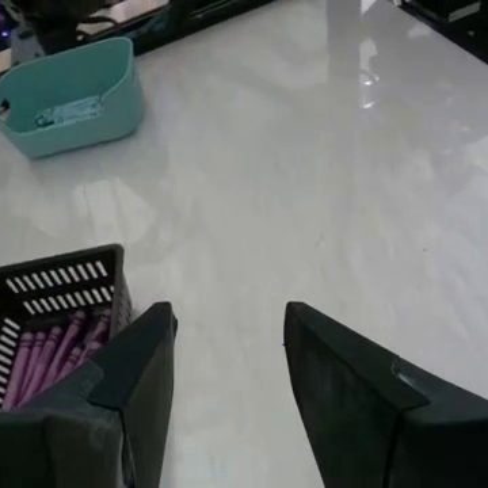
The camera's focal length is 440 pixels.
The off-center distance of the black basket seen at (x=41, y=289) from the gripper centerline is 11.8 centimetres to the left.
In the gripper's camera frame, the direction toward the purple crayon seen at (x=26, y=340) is down.
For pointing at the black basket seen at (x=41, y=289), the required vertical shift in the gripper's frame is down.
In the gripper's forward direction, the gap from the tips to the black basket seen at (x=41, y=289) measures 19.3 centimetres.
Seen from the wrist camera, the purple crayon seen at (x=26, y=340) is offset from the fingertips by 12.8 centimetres to the left.
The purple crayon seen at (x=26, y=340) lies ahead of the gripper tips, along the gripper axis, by 17.9 centimetres.
